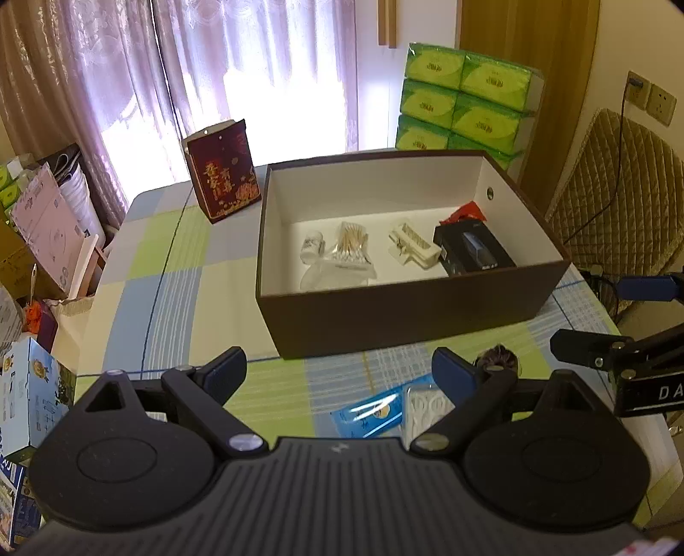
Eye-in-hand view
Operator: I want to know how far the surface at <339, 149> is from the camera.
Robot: about 59.8 inches
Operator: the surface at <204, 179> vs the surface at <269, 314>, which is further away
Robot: the surface at <204, 179>
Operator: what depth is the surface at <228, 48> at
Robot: about 41.5 inches
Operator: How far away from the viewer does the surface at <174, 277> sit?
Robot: about 17.8 inches
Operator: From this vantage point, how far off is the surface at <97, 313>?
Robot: about 15.9 inches
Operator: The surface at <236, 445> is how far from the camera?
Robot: about 2.3 inches
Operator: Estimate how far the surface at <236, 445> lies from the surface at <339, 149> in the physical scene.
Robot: about 63.2 inches
